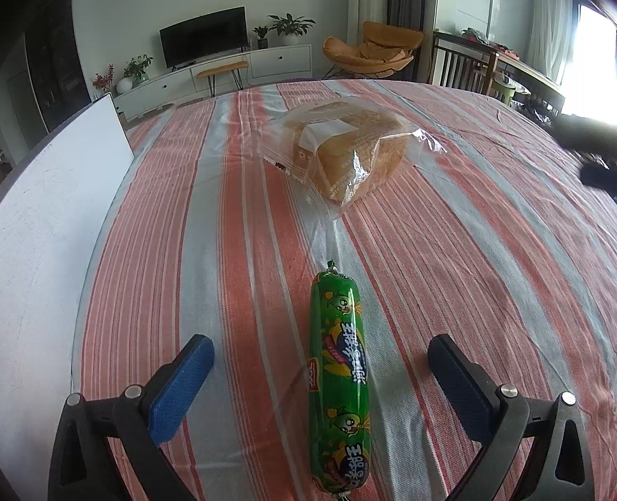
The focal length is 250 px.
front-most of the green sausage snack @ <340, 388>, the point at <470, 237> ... The green sausage snack @ <340, 388>
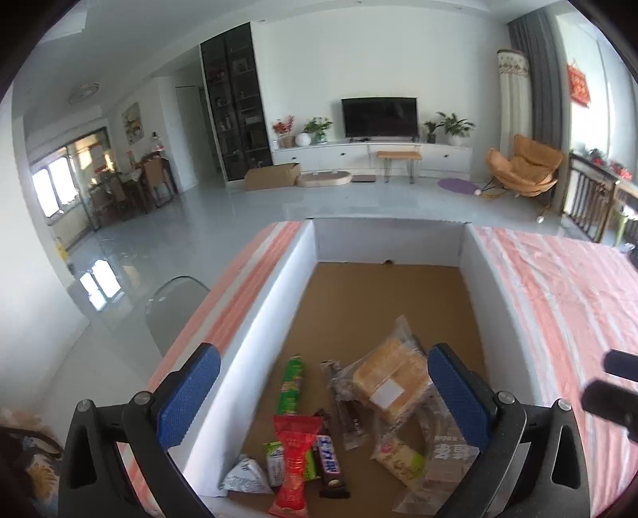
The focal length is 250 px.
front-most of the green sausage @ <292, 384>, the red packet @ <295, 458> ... The red packet
